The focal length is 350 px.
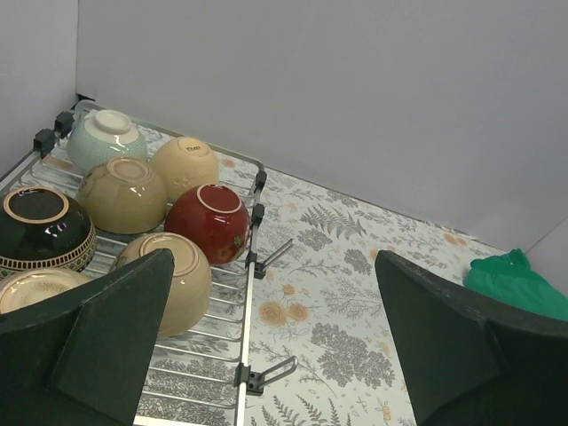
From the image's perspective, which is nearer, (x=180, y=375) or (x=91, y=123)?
(x=180, y=375)

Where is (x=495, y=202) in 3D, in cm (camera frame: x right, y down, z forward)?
(54.8, -3.4, 86.5)

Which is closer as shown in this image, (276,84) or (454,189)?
(276,84)

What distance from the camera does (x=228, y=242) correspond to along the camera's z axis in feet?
1.42

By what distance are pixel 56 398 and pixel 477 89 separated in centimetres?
80.8

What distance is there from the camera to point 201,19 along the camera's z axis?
1.979ft

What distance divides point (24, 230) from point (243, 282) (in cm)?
27.2

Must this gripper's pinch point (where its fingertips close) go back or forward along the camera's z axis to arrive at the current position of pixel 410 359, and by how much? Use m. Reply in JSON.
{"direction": "back", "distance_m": 0.035}

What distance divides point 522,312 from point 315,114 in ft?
2.21

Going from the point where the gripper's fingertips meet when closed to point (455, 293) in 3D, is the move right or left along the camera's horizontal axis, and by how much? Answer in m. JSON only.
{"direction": "right", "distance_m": 0.051}

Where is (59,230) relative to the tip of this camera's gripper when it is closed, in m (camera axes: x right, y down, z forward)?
(-0.208, -0.004, 0.183)

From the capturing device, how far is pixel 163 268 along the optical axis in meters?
0.14

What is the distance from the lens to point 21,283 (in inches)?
10.60

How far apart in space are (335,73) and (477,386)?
66.8 centimetres

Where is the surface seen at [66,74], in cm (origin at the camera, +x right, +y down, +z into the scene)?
(-38.2, -25.6, 62.3)

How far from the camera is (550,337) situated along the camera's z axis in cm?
5.8

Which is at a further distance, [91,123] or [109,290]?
[91,123]

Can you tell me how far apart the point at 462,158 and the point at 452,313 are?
0.81 metres

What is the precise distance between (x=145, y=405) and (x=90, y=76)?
60.6 centimetres

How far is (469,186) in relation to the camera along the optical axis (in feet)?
2.73

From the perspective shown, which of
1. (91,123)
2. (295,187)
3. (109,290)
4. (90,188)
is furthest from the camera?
(295,187)

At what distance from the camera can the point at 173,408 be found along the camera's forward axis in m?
0.34

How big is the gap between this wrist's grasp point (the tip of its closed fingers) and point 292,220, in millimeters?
502

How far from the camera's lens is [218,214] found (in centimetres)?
42.1

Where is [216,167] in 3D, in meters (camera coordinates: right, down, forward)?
(-0.091, -0.074, 0.524)

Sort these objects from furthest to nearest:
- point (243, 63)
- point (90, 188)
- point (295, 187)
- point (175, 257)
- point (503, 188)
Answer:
point (503, 188) > point (295, 187) > point (243, 63) > point (90, 188) > point (175, 257)

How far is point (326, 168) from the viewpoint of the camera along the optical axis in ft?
2.62
